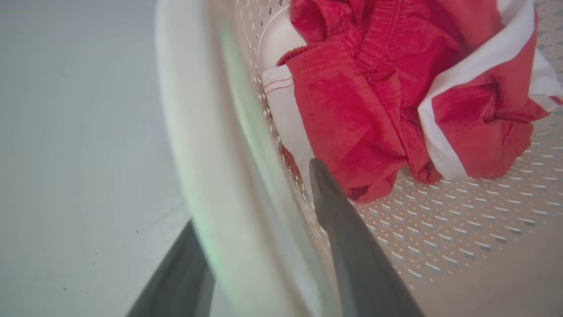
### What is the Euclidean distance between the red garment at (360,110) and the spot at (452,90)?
3.0 inches.

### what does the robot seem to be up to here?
handling laundry in a basket

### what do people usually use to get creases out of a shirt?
an iron or a steamer

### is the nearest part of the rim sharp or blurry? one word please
blurry

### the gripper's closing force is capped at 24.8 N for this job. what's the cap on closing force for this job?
the closing force is capped at 24.8 N.

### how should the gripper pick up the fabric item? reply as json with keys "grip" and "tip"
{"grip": "pinch a loose fold", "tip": "lift slowly so it doesn't snag on the rim"}

